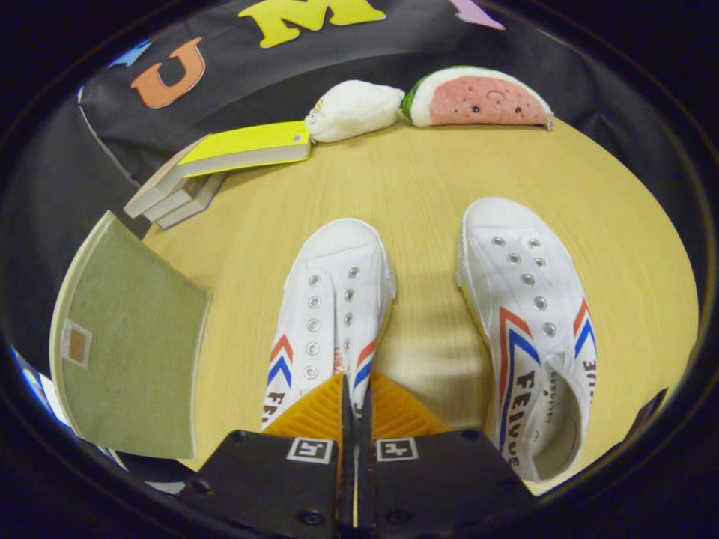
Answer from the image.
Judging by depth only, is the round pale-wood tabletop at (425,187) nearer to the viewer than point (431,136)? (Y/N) Y
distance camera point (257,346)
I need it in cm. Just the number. 20
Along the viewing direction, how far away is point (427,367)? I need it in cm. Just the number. 15
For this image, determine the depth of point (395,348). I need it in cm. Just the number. 17
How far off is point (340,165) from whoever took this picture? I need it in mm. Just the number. 347
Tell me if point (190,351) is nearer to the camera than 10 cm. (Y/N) N
